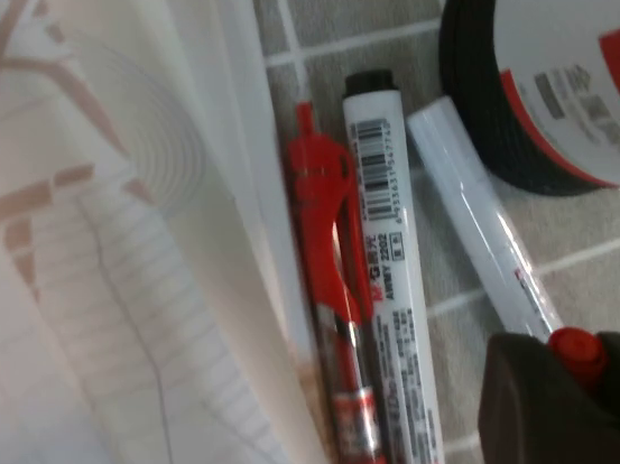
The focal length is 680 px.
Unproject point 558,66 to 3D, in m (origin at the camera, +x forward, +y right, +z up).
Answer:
(0.154, 0.056, 0.037)

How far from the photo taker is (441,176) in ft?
0.609

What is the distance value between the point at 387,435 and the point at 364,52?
104 millimetres

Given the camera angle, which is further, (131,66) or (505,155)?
(505,155)

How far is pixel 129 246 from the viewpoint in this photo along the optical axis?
0.130 meters

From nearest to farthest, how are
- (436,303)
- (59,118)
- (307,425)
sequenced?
(59,118), (307,425), (436,303)

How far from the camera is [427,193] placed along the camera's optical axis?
195 mm

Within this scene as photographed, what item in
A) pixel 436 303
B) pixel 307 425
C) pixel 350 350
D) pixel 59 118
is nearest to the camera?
pixel 59 118

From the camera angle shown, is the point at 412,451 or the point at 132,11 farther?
the point at 412,451

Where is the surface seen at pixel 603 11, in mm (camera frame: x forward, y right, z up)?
(139, 59, 44)

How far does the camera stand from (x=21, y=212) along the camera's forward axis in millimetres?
122

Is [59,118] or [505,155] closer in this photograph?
[59,118]

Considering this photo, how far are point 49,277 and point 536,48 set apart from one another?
11.7 centimetres

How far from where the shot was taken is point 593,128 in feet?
0.514

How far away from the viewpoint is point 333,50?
18.7 cm

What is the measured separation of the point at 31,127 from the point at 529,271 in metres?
0.133

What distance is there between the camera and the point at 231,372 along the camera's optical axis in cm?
13.8

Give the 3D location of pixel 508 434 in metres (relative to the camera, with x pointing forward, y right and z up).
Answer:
(0.101, 0.029, -0.030)

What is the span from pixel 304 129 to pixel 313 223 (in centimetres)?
2.4

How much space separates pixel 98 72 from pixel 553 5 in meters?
0.098

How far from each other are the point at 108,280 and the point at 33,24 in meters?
0.051

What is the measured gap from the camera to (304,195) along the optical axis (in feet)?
0.568

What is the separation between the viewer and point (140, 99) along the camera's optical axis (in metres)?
0.143
